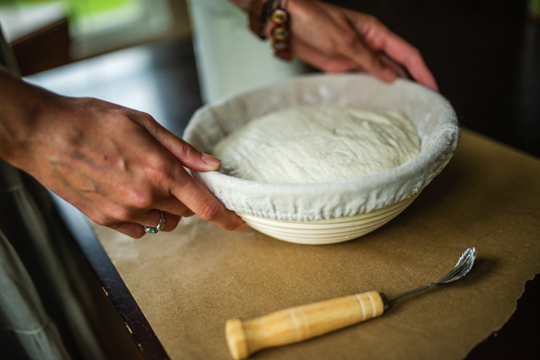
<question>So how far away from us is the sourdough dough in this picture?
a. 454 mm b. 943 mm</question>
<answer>a.</answer>
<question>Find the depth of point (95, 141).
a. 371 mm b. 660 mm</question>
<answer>a.</answer>
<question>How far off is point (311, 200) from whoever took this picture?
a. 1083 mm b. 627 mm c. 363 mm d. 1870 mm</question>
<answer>c.</answer>
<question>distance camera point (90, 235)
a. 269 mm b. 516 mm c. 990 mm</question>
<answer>b.</answer>
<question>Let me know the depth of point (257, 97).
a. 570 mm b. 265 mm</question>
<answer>a.</answer>
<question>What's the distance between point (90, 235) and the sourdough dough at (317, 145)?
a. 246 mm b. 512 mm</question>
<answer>a.</answer>
